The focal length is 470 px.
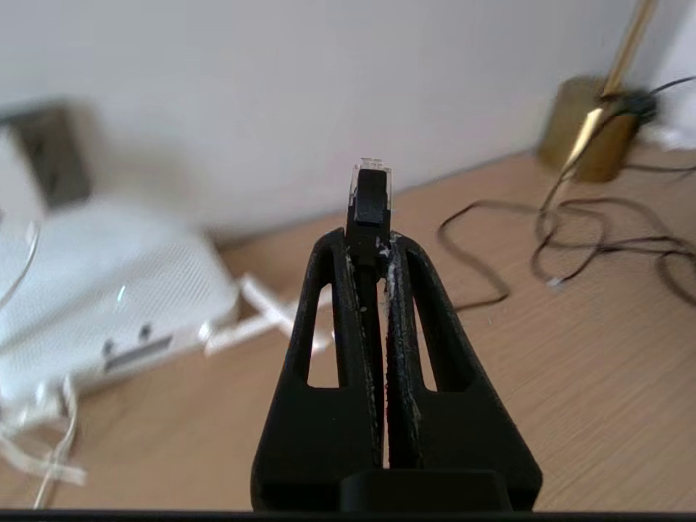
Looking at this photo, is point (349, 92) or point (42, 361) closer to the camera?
point (42, 361)

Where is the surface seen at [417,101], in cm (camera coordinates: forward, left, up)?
(58.0, -8.3, 19.4)

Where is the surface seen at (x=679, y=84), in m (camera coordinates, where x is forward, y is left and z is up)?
(0.775, -0.523, 0.279)

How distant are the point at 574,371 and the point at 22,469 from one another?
487mm

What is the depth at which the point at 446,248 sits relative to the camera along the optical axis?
591 millimetres

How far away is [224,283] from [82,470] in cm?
20.2

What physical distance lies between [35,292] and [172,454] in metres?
0.215

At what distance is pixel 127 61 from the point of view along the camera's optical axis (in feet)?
1.227

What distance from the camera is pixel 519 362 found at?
1.518ft

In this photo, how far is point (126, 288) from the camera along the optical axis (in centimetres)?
45.8

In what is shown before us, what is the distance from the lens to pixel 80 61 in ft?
1.167

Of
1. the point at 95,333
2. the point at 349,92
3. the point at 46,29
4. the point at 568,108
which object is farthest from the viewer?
the point at 568,108

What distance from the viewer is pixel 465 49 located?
0.573 meters

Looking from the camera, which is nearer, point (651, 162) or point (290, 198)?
point (290, 198)

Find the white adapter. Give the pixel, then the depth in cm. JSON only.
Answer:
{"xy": [3, 170], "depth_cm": 34.5}

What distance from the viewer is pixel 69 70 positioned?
13.95 inches

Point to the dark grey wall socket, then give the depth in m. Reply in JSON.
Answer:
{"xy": [51, 145], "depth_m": 0.375}

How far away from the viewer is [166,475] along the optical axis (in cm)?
36.3

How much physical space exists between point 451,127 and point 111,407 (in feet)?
1.712
